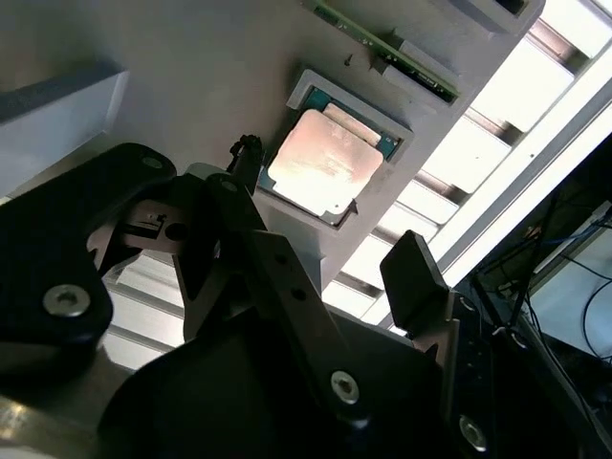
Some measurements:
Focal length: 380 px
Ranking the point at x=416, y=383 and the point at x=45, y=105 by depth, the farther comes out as the point at x=45, y=105.
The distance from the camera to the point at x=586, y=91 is 17.7 centimeters.
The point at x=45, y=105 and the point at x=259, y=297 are 9.8 centimeters apart.
